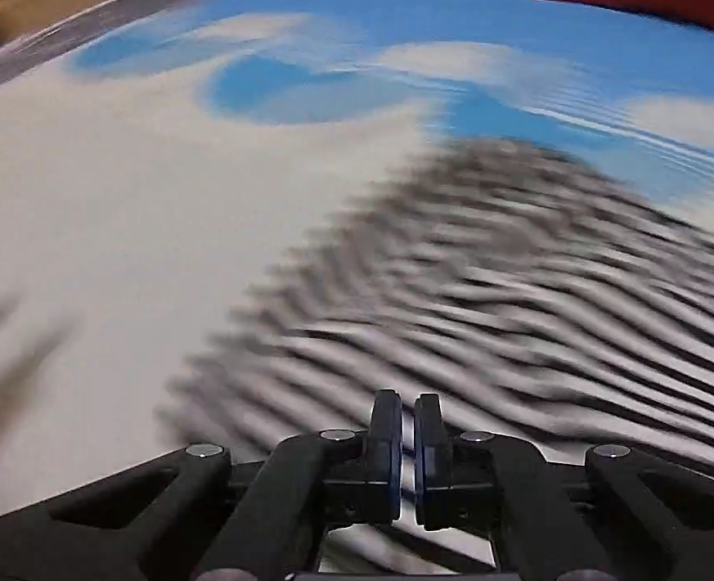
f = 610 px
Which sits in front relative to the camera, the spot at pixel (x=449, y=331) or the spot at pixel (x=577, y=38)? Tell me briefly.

the spot at pixel (x=449, y=331)

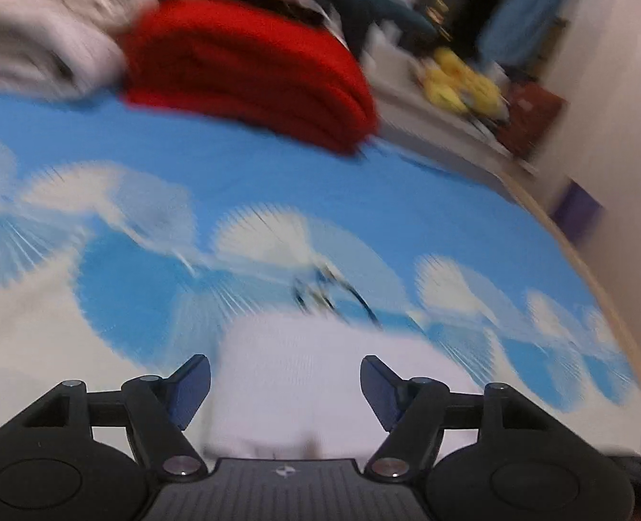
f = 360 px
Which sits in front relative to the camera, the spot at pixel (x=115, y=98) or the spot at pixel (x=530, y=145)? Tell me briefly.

the spot at pixel (x=115, y=98)

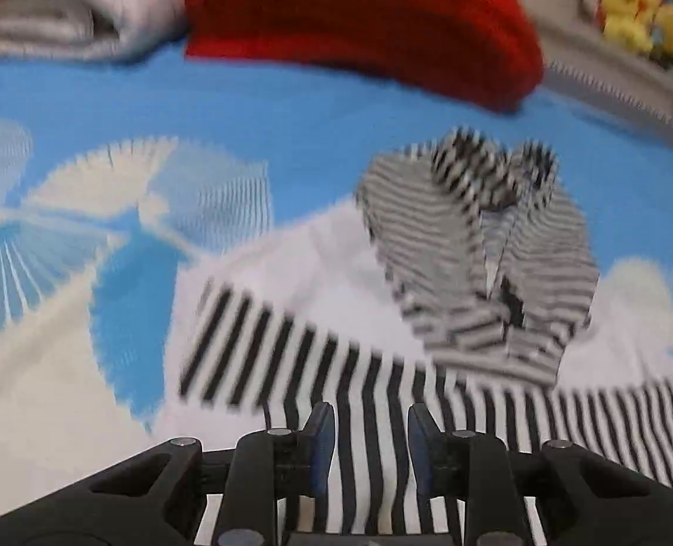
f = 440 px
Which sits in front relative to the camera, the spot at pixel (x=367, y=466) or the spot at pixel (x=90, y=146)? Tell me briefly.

the spot at pixel (x=367, y=466)

